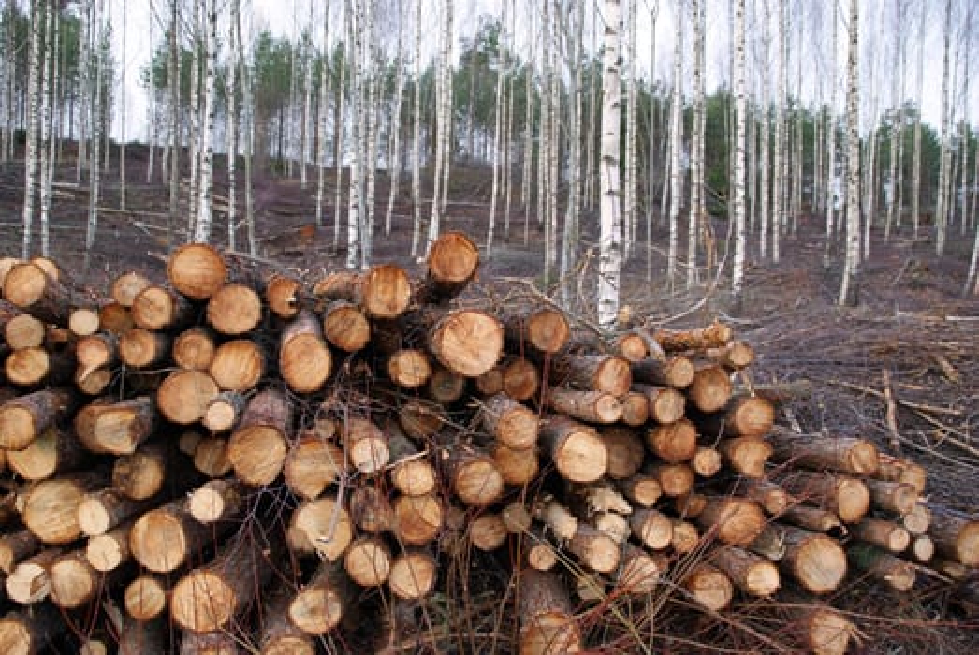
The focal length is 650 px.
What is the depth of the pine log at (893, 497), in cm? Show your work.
Edge pixels: (869, 490), (919, 498)
Physical span ≈ 23.8 cm
Span in the image = sqrt((919 - 869)^2 + (498 - 490)^2) = 51 px
Depth = focal length * physical span / span in the image = 650 * 23.8 / 51 = 303.3 cm
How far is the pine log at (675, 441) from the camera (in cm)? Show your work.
Edge pixels: (645, 438), (698, 438)
Physical span ≈ 24.5 cm
Span in the image = 698 - 645 = 53 px
Depth = focal length * physical span / span in the image = 650 * 24.5 / 53 = 300.5 cm
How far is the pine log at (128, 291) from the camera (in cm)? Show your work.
Edge pixels: (143, 274), (116, 303)
Physical span ≈ 18.7 cm
Span in the image = sqrt((143 - 116)^2 + (303 - 274)^2) = 40 px
Depth = focal length * physical span / span in the image = 650 * 18.7 / 40 = 303.9 cm
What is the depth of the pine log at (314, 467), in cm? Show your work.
Edge pixels: (311, 436), (311, 499)
Physical span ≈ 25.1 cm
Span in the image = 499 - 436 = 63 px
Depth = focal length * physical span / span in the image = 650 * 25.1 / 63 = 259.0 cm
